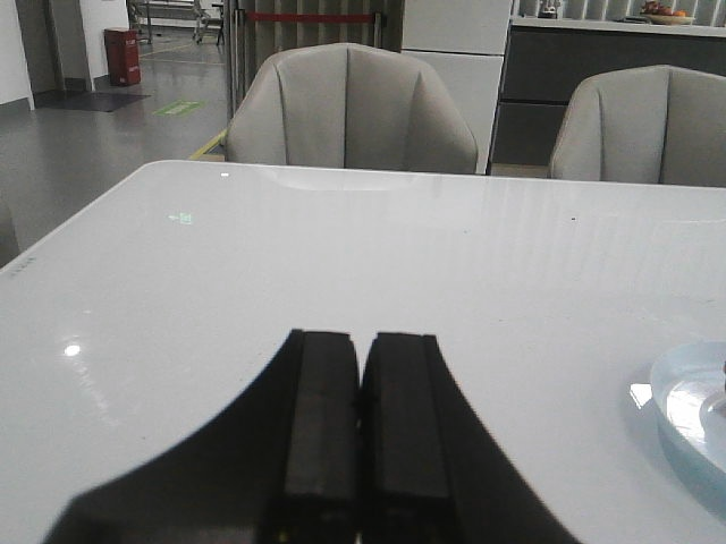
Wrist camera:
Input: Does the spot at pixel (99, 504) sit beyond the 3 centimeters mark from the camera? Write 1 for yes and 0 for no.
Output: 1
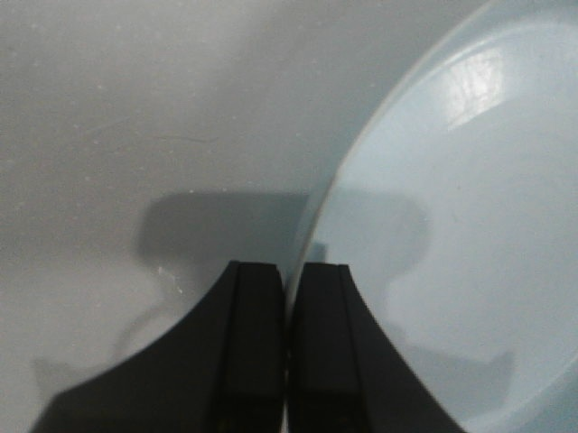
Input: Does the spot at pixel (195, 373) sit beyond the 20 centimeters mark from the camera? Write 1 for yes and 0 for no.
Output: 0
